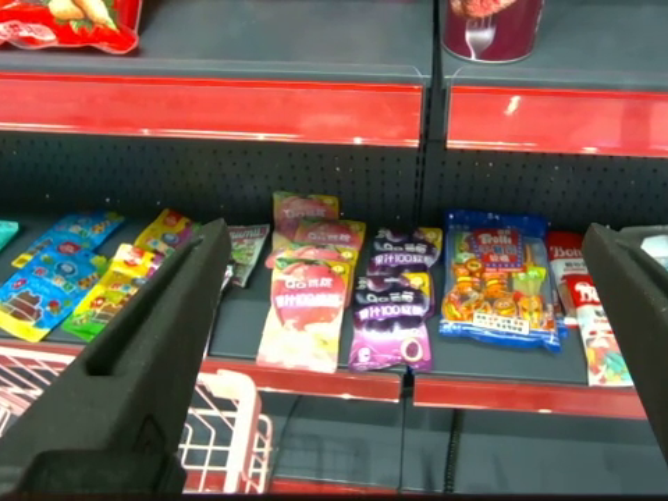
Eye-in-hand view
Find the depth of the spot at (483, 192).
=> Roughly 735 millimetres
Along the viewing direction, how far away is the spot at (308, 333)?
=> Roughly 638 millimetres
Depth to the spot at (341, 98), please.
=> Roughly 348 millimetres
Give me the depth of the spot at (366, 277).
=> Roughly 707 millimetres
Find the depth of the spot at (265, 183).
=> Roughly 800 millimetres
